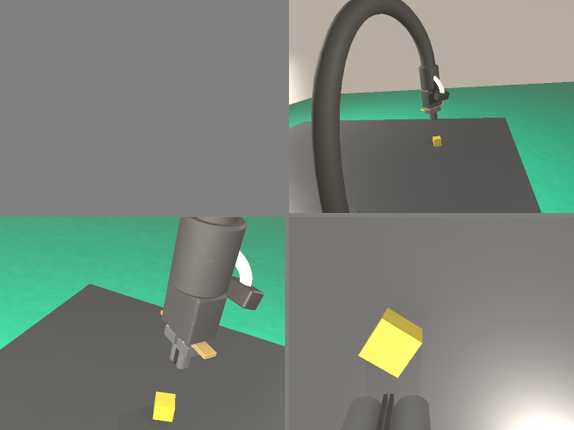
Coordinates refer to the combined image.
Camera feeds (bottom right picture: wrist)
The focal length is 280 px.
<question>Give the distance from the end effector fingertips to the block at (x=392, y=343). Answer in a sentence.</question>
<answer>Distance is 3.0 inches.</answer>
